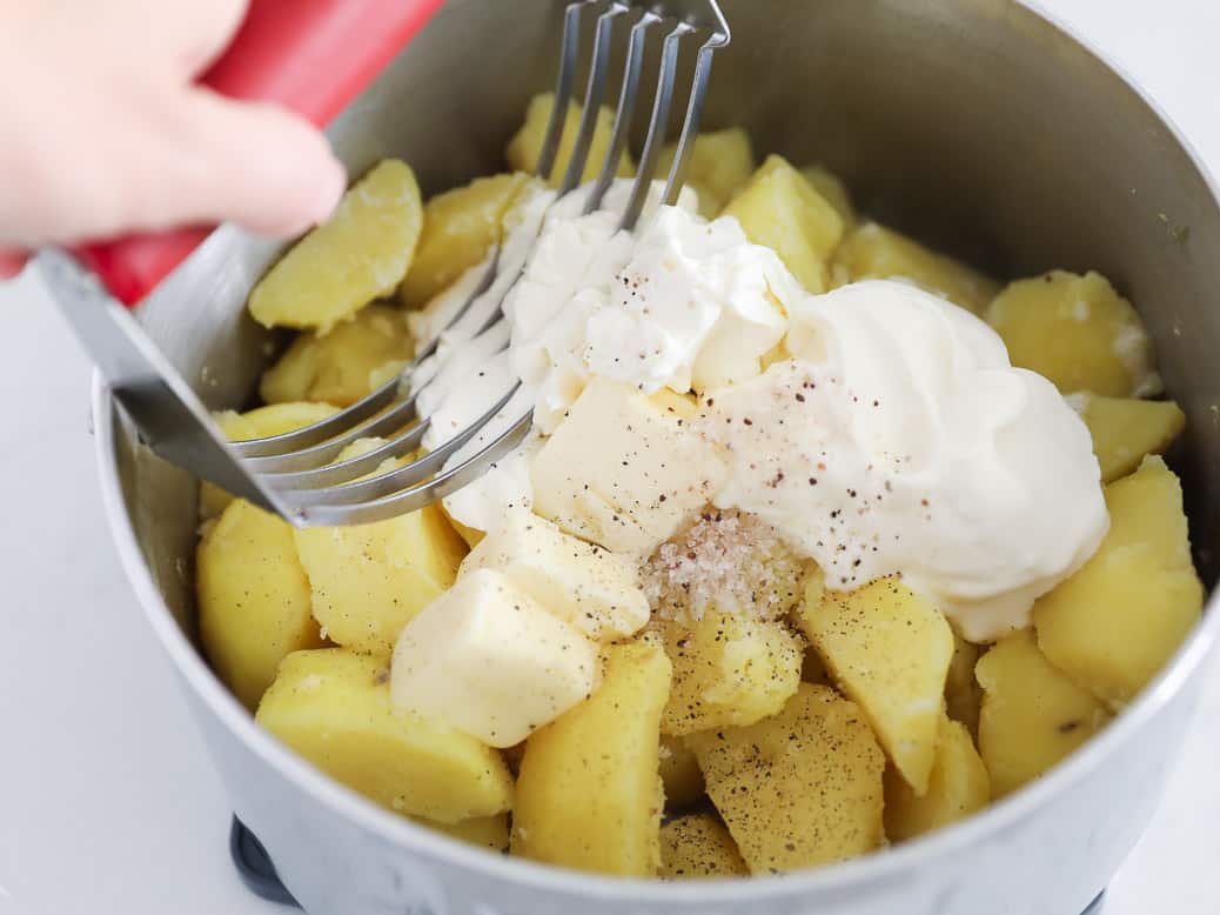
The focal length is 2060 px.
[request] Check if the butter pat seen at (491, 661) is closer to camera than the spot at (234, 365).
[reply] yes
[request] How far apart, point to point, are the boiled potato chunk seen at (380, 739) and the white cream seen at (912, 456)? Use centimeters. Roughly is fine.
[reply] 11 cm
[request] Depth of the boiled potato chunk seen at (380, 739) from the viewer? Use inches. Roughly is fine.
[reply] 14 in
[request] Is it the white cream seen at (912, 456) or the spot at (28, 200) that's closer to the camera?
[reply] the spot at (28, 200)
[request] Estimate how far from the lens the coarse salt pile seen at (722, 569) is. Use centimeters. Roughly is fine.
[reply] 39 cm
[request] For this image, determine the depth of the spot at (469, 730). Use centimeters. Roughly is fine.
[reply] 36 cm
